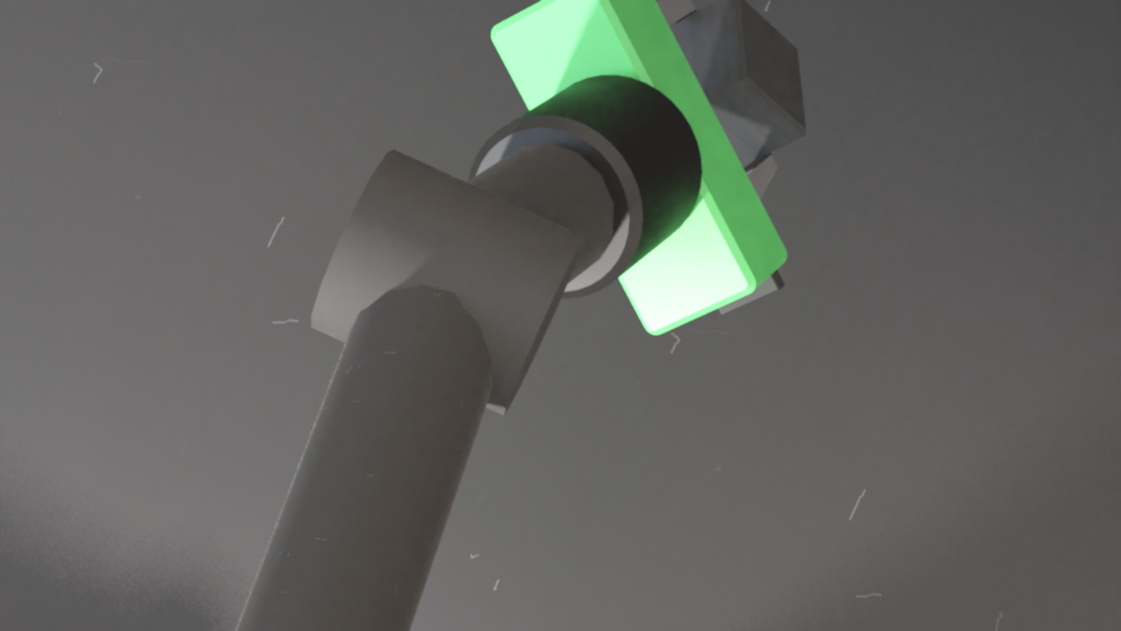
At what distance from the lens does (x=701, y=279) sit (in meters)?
0.865

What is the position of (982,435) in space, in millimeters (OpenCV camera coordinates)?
(177, 50, 1188)

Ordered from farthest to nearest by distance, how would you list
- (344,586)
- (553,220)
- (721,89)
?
(721,89)
(553,220)
(344,586)

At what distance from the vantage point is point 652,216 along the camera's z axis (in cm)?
81.5

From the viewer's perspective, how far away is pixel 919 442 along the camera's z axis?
46.76 inches

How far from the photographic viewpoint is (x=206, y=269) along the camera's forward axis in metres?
1.194

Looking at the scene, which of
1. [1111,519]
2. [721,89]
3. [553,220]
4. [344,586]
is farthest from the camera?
[1111,519]

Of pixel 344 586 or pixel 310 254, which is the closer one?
pixel 344 586

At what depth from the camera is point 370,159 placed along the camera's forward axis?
3.930 ft

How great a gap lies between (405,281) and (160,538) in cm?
48.6

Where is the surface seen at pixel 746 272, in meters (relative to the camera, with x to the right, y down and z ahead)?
(0.056, -0.013, 0.860)

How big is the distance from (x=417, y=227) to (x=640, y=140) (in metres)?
0.110

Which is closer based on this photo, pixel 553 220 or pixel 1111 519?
pixel 553 220

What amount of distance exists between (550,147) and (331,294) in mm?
100

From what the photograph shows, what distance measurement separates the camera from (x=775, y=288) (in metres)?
0.895

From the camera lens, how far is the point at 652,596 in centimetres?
118.3

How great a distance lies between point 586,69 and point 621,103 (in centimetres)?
3.4

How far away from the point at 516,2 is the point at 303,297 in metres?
0.154

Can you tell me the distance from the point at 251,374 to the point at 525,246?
0.476 meters

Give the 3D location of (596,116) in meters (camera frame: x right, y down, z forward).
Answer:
(0.010, -0.057, 0.813)

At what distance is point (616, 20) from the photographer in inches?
33.51

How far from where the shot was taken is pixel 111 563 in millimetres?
1184

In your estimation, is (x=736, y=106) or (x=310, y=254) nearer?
(x=736, y=106)
